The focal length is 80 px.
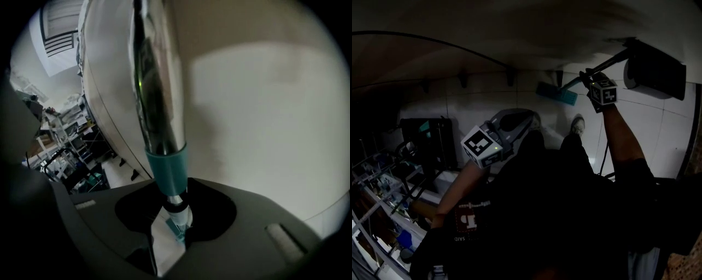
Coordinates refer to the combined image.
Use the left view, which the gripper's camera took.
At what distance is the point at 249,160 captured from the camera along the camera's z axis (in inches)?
3.56

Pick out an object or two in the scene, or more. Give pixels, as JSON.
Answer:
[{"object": "teal collar", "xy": [170, 167]}]

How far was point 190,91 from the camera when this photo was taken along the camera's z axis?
0.282 ft

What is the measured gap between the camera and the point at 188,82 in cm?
8.2

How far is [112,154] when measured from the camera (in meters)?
1.74

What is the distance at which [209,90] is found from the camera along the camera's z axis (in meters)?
0.07

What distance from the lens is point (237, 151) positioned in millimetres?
96

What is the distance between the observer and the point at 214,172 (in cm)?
14.7

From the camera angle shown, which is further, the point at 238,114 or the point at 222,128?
the point at 222,128

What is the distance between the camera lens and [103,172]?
1060 millimetres

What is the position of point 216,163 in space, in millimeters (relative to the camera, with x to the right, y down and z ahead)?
(70, 42, 132)

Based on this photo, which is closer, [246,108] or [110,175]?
[246,108]

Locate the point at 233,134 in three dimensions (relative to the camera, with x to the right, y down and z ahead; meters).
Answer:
(0.069, -0.005, 0.087)

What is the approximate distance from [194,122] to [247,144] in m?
0.07

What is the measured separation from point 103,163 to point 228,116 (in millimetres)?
2477

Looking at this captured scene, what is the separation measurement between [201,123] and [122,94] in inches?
8.01

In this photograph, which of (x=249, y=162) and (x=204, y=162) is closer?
(x=249, y=162)
